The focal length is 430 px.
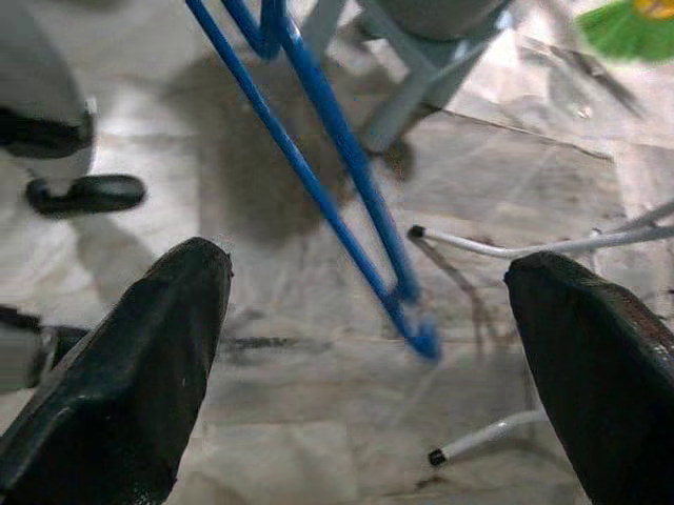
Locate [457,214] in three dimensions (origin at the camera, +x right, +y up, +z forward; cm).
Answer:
(29.4, 8.1, 103.8)

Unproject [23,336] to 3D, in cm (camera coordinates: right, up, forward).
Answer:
(-28.8, -8.2, 39.9)

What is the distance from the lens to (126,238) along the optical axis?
2.558 feet

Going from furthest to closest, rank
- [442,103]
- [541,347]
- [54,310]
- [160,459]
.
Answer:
1. [442,103]
2. [54,310]
3. [541,347]
4. [160,459]

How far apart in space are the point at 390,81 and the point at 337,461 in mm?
862

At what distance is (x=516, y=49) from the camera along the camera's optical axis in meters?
1.26

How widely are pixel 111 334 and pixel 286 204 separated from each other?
2.785 ft

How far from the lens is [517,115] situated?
1.19 metres

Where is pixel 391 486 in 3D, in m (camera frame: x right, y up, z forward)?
(0.110, -0.470, 0.845)

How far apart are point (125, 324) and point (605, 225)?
139.1 centimetres

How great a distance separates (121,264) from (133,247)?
36mm

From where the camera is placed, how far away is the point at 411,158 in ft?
3.38

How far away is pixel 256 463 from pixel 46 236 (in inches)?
21.28

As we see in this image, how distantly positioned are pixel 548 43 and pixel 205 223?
3.863 feet

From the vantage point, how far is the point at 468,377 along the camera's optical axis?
944 mm

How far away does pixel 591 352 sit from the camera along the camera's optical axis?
0.07 m

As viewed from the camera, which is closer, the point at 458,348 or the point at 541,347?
the point at 541,347

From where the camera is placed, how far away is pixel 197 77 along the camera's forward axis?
35.97 inches

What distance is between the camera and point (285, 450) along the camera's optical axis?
0.80 meters

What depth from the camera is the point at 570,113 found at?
50.10 inches

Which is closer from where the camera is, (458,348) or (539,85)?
(458,348)

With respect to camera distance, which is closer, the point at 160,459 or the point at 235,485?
the point at 160,459

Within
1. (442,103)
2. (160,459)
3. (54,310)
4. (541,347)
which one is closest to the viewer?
(160,459)
